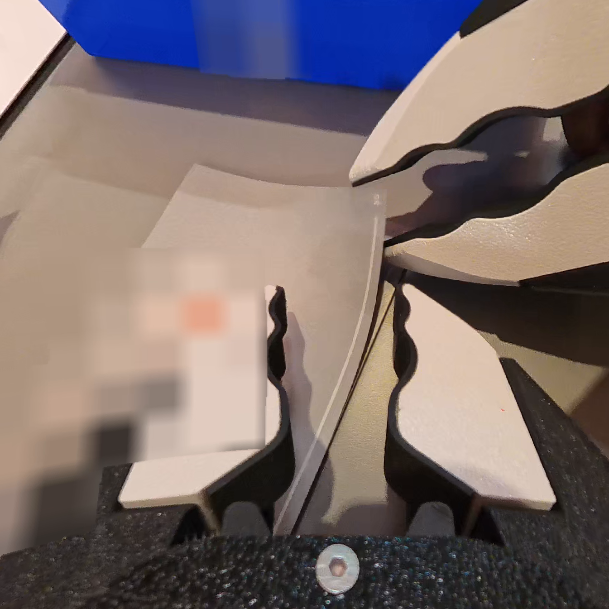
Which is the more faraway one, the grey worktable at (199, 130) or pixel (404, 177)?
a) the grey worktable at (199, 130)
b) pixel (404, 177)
a) the grey worktable at (199, 130)
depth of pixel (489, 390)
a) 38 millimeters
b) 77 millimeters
b) 77 millimeters
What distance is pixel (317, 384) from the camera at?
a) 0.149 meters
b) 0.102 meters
a) 0.149 meters
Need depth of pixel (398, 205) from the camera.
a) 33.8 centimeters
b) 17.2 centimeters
b) 17.2 centimeters
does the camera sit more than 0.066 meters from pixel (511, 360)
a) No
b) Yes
b) Yes
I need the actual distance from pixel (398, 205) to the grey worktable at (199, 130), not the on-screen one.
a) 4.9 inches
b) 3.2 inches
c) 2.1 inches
a) 4.9 inches
